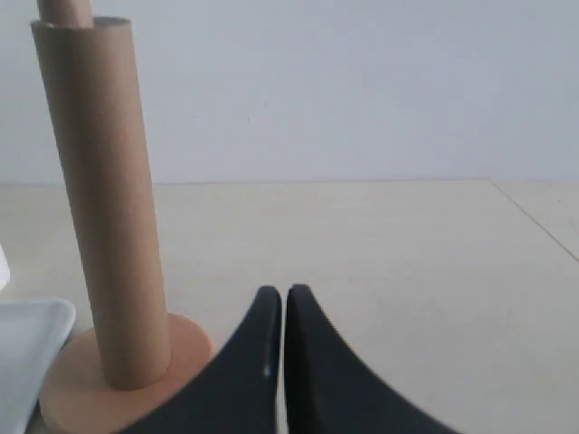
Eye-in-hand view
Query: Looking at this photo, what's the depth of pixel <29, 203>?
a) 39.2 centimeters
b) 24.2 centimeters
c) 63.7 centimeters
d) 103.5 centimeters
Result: c)
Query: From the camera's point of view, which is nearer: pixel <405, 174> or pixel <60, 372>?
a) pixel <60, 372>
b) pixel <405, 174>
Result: a)
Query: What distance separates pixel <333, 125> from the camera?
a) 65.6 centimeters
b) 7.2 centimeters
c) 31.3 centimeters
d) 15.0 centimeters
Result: a)
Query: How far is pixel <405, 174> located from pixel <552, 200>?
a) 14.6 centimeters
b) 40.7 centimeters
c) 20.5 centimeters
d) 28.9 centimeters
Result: c)
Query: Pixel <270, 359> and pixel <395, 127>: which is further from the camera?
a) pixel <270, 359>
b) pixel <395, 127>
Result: b)
